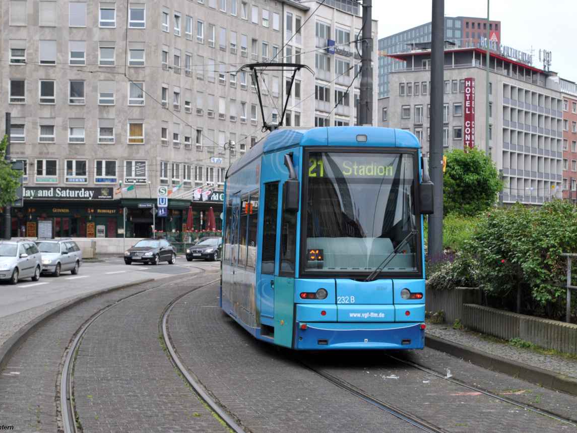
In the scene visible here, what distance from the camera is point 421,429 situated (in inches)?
257

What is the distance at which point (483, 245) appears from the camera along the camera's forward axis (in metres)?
11.4

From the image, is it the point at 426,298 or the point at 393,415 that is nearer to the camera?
the point at 393,415

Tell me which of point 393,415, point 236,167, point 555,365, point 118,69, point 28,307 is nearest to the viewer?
point 393,415

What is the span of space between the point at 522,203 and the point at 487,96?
2678cm

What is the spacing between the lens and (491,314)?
11322 mm

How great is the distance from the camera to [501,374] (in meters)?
9.23

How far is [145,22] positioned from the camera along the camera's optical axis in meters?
59.3

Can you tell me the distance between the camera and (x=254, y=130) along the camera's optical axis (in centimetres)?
6934

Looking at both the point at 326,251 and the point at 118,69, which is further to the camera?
the point at 118,69

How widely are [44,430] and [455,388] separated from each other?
4371mm

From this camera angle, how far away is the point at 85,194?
58.8m

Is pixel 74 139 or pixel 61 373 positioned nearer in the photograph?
pixel 61 373

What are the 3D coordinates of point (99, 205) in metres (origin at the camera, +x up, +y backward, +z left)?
(0.82, -59.68, 14.77)

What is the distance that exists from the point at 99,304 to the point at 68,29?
44649mm

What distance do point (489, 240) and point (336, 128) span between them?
300cm

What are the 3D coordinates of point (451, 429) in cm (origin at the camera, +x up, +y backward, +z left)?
(-181, -653, -138)

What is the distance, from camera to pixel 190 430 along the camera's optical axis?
6388mm

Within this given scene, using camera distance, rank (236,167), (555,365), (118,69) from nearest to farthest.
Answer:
(555,365) → (236,167) → (118,69)

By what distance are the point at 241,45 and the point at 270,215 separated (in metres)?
58.9

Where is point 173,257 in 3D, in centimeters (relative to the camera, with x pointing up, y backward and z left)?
(-237, -4407, 663)

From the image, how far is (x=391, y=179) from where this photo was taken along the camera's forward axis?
9862 mm

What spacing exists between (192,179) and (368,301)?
178 ft
